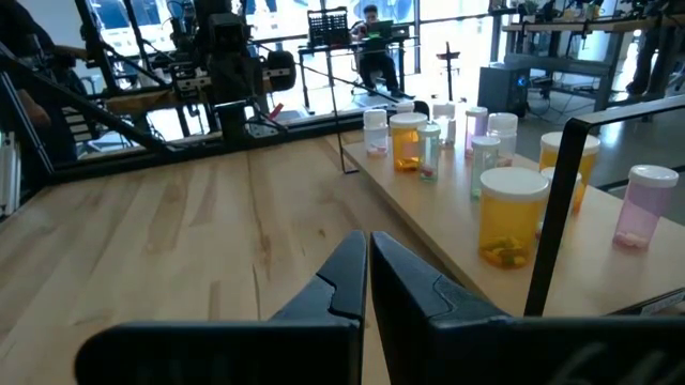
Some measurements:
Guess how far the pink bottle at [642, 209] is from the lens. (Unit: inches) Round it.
10

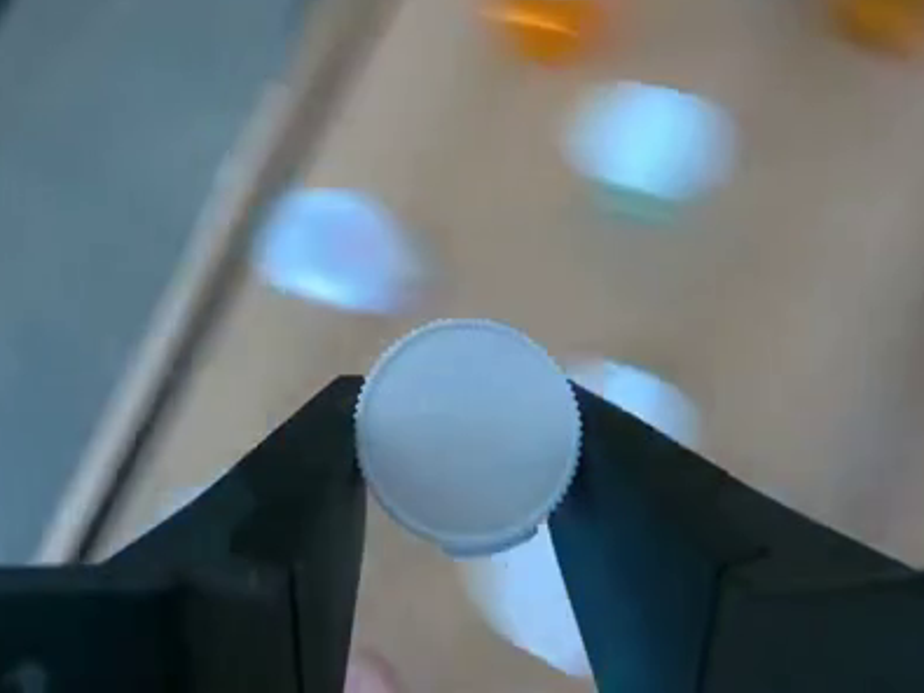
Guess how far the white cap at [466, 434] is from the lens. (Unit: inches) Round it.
3

